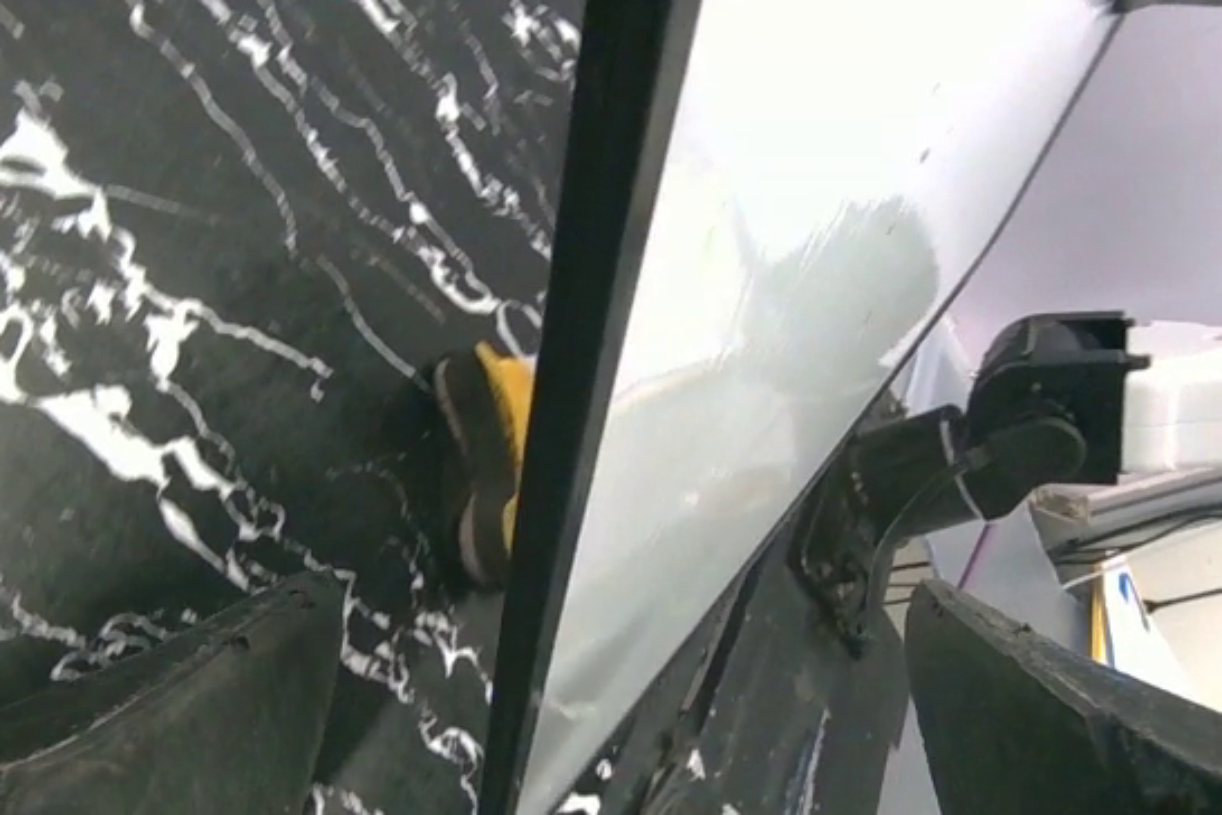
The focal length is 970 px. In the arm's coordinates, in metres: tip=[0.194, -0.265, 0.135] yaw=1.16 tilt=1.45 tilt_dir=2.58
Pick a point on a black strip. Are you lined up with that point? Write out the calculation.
Black strip: pixel (645, 52)
Going straight down, the gripper lands at: (616, 601)
Offset right in the picture ≈ -0.075 m, ignoring height (the point only appears right of the landing spot because of the viewpoint)
Offset up in the picture ≈ -0.005 m, ignoring height (the point only appears above the landing spot because of the viewpoint)
Picture right, in the arm's axes = (cos(yaw), sin(yaw)) = (cos(1.16), sin(1.16)) = (0.399, 0.917)
Picture up, in the arm's axes = (-sin(yaw), cos(yaw)) = (-0.917, 0.399)
Move = offset right × picture right + offset up × picture up = -0.075 × (0.399, 0.917) + (-0.005) × (-0.917, 0.399) = (-0.025, -0.071) m
Target = tip + move = (0.194, -0.265) + (-0.025, -0.071) = (0.169, -0.336) m
Distance to move = √((-0.025)² + (-0.071)²) = 0.075 m
Lined up (within 0.02 m)? 0.075 ≥ 0.02, so no
